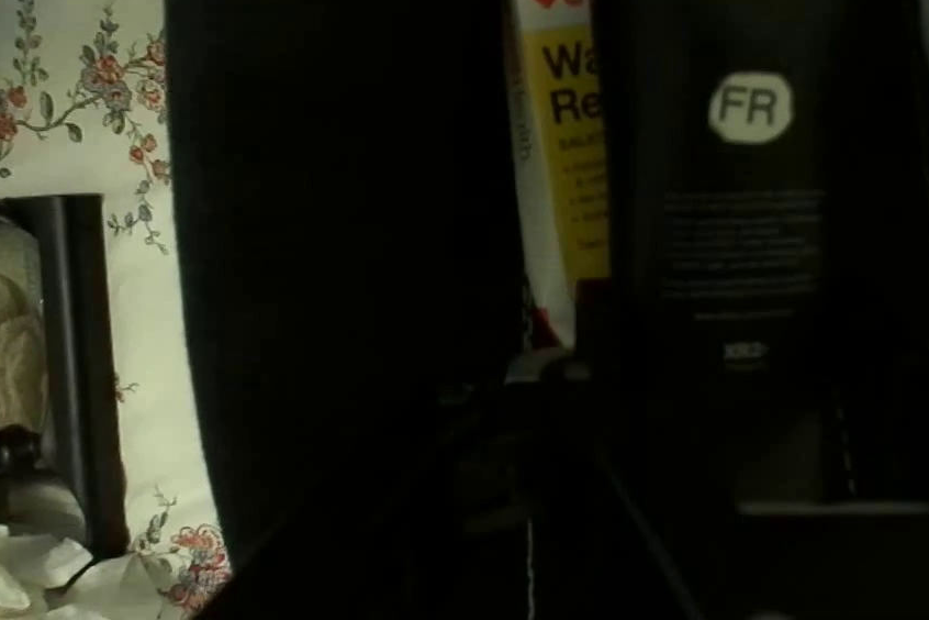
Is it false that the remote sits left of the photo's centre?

yes

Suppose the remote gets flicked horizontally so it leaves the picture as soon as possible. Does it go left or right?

right

